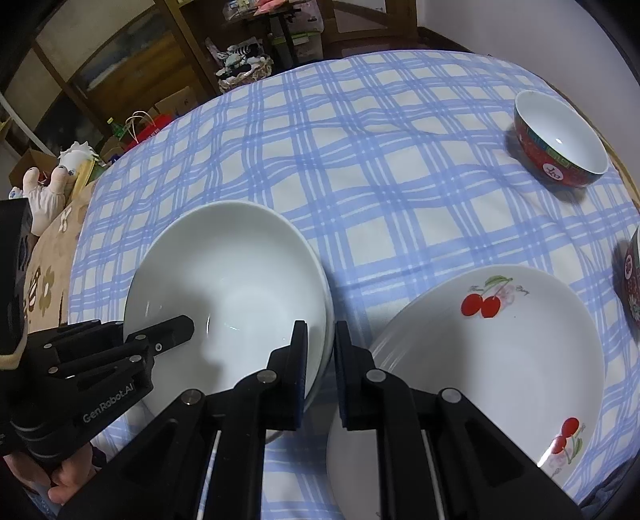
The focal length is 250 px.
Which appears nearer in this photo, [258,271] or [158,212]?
[258,271]

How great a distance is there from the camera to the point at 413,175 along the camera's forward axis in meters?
0.172

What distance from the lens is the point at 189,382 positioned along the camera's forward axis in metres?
0.143

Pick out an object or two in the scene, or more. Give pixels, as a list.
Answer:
- red patterned bowl (560, 140)

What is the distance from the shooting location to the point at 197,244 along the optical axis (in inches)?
5.97

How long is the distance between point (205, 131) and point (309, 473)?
375 millimetres

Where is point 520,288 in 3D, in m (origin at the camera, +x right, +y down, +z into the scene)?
(0.117, 0.014, 0.108)

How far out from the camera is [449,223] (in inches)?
6.05

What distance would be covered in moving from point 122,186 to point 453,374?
0.472 m

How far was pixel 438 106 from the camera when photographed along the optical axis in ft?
0.667

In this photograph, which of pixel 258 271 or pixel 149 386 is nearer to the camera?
pixel 149 386

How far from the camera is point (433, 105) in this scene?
8.08 inches

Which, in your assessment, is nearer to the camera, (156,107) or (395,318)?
(395,318)

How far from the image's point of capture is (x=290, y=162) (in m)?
0.200

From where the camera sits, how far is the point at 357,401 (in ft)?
0.229

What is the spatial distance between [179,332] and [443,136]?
0.266m

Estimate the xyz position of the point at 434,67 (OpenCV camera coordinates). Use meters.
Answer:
(0.157, -0.269, 0.228)

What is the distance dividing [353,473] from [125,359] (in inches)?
5.05
